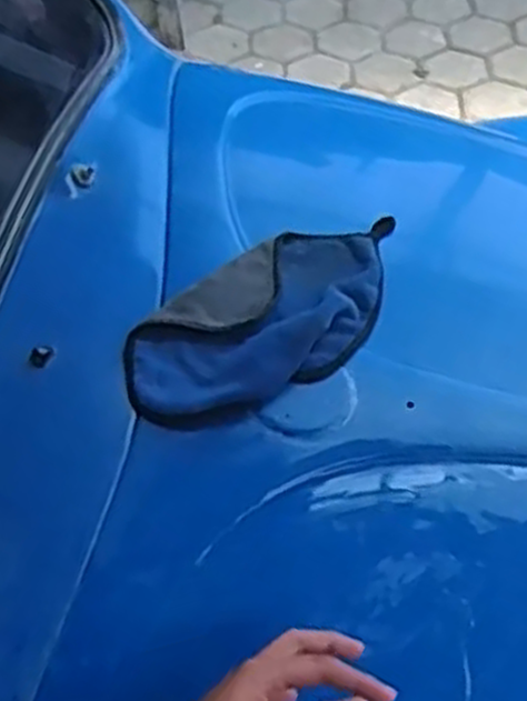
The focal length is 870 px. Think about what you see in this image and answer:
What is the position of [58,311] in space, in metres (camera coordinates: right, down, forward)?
(-0.181, -0.034, 0.784)

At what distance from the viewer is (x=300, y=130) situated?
106.6 cm

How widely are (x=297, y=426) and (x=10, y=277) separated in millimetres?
296

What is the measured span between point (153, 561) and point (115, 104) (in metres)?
0.55

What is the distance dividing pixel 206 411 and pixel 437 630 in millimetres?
254

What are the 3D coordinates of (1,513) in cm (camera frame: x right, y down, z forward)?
(-20.1, 12.6, 68.1)

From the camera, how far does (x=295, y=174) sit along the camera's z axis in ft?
3.33

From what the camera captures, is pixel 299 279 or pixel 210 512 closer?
pixel 210 512

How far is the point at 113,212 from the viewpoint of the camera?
86.7 centimetres

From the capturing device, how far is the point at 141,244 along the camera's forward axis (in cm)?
84.6

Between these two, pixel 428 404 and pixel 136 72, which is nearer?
pixel 428 404

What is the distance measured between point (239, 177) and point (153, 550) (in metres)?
0.46

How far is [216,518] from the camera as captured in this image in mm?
688

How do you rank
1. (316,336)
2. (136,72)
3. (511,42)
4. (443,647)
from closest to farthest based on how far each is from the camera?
1. (443,647)
2. (316,336)
3. (136,72)
4. (511,42)

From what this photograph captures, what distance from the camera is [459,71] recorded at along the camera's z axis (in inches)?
94.20

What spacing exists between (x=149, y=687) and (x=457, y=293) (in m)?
0.46

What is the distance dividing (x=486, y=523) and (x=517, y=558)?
0.04m

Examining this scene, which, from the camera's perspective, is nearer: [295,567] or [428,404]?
[295,567]

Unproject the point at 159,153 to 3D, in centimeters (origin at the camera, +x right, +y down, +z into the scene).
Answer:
(-11.1, -21.2, 95.3)

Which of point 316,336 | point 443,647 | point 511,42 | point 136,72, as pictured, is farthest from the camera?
point 511,42

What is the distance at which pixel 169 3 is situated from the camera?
239.0 centimetres

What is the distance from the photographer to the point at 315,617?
65.5 centimetres

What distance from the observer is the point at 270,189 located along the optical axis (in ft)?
3.19
